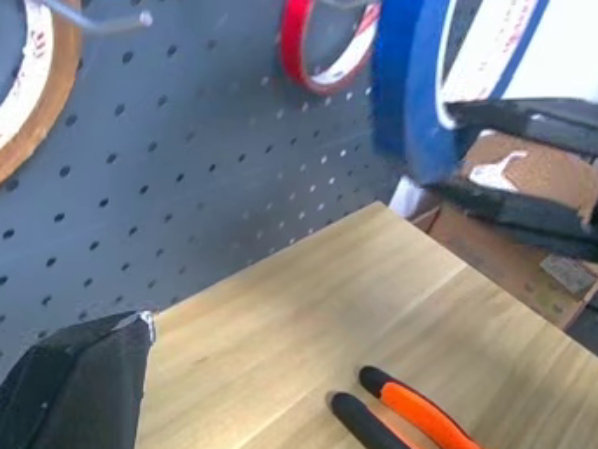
[INFO] pixel x=7, y=339 camera range: 31 centimeters.
[INFO] sensor-to-pixel x=212, y=200 distance: 38 centimeters.
[INFO] closer to camera (pixel x=404, y=252 vs pixel x=0, y=336): Pixel x=0, y=336.
[INFO] pixel x=37, y=397 distance to camera: 7 centimeters.
[INFO] pixel x=424, y=282 range from camera: 53 centimeters.
